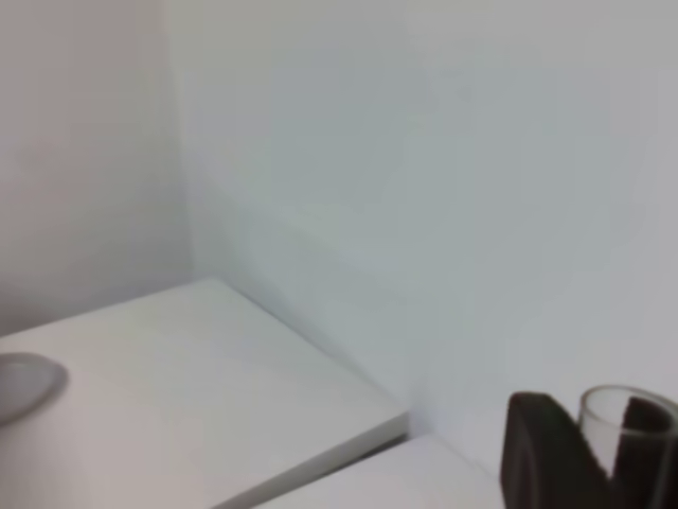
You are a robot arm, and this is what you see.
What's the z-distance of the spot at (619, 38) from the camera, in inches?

around 16 inches

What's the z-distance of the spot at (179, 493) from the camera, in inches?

around 24 inches

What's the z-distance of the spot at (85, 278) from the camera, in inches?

around 40 inches

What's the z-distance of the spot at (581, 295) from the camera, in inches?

around 19 inches

